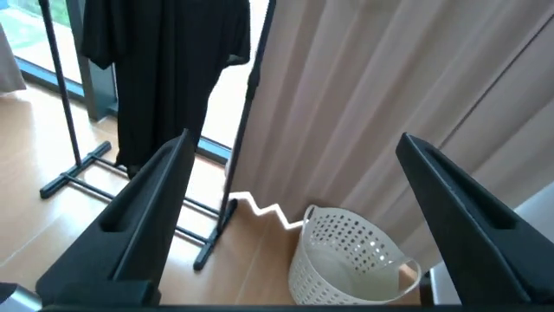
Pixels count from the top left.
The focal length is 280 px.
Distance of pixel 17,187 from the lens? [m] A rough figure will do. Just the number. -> 1.17
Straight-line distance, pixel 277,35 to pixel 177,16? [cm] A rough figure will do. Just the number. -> 38
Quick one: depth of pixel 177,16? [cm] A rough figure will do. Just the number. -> 63
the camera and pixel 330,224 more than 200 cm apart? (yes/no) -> No
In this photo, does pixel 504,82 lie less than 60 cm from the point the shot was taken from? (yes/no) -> No
